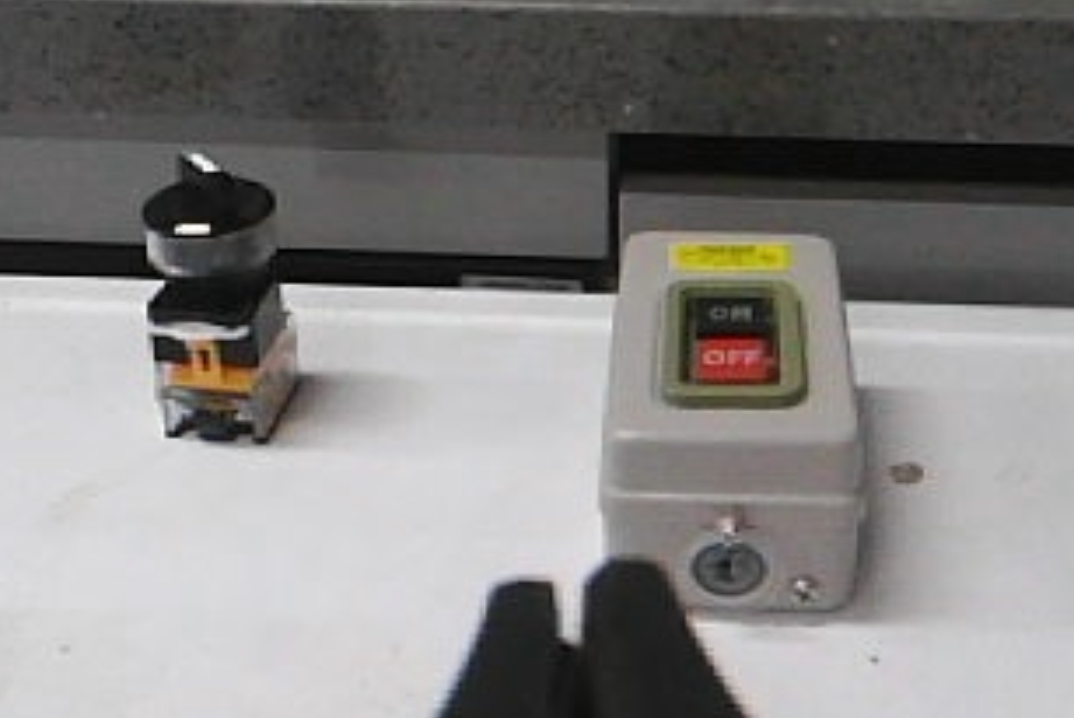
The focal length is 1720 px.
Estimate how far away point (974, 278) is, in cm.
52.7
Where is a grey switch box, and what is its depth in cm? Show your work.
Pixel: (732, 415)
Edges: (606, 420), (858, 420)
Size in pixels = 858 - 606 = 252 px
Actual size: about 5.6 cm
Depth = focal length * actual size / size in pixels = 1720 * 5.6 / 252 = 38.2 cm
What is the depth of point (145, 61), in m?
0.510
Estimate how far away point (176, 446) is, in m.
0.465
